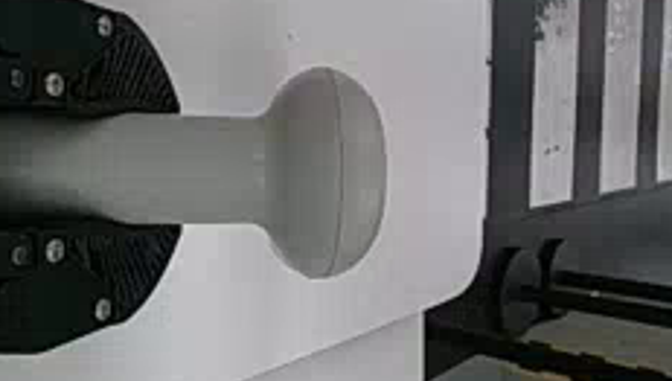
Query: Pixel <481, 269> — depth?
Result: Pixel <481, 269> sits about 2.06 meters away.
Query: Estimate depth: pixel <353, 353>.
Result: Close to 0.46 meters.
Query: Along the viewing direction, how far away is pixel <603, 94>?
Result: About 2.76 meters.
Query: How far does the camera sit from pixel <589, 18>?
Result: I'd say 2.58 meters.
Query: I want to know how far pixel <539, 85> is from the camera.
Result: The camera is 2.28 meters from pixel <539, 85>.
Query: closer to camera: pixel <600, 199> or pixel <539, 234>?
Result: Pixel <539, 234>, by the look of it.
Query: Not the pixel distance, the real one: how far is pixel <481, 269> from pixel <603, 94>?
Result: About 1.22 meters, straight-line.
